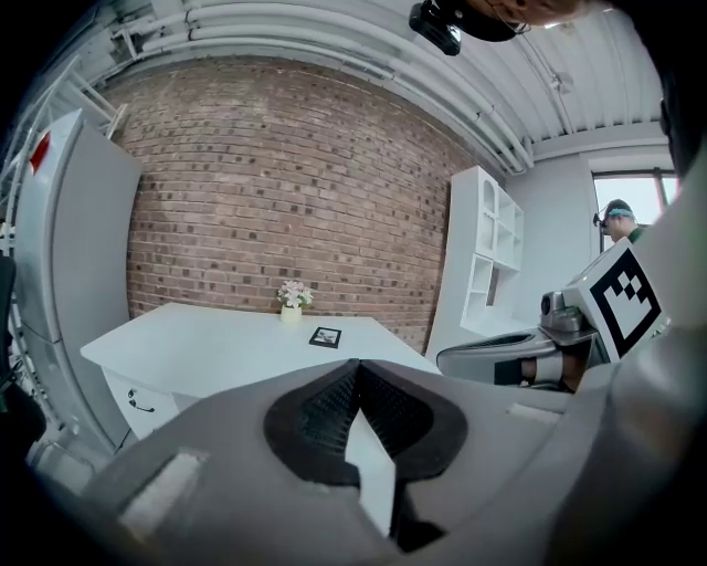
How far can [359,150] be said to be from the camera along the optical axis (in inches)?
35.26

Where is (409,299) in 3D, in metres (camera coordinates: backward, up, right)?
(-1.179, -0.147, 0.388)

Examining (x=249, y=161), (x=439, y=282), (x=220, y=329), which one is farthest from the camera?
(x=439, y=282)

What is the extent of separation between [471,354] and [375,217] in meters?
0.988

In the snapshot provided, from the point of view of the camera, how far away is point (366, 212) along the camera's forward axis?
3.185ft

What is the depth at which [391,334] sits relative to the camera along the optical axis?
0.802 meters

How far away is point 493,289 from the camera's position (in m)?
1.509

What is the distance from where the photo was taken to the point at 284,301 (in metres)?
0.755

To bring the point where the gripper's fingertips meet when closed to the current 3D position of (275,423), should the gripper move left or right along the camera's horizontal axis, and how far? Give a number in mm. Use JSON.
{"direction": "left", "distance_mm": 34}

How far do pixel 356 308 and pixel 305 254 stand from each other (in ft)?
1.480

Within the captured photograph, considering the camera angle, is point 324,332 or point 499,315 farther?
point 499,315

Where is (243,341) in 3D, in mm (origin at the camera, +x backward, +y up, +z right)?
(-515, -225, -407)

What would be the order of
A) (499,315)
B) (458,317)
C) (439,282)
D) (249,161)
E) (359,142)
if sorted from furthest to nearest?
(499,315)
(439,282)
(458,317)
(359,142)
(249,161)

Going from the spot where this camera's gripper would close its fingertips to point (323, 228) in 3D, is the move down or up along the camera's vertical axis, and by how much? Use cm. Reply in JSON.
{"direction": "up", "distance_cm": 33.6}

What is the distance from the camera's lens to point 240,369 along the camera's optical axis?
0.376 m

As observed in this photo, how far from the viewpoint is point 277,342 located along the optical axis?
1.845 ft

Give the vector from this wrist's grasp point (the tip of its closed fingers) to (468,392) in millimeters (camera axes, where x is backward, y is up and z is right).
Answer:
(56, 6, 39)

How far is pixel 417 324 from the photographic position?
4.078 feet

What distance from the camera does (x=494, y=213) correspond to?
0.989m

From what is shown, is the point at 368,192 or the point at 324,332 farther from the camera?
the point at 368,192

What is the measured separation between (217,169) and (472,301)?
1829 millimetres

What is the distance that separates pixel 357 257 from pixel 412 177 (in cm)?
72.4

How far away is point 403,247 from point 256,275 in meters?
0.922

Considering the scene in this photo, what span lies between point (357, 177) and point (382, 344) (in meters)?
0.935

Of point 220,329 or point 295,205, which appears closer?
point 220,329

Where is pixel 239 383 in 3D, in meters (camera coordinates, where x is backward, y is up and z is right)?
(-0.329, -0.263, -0.295)

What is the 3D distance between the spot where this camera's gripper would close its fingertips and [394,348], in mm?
614
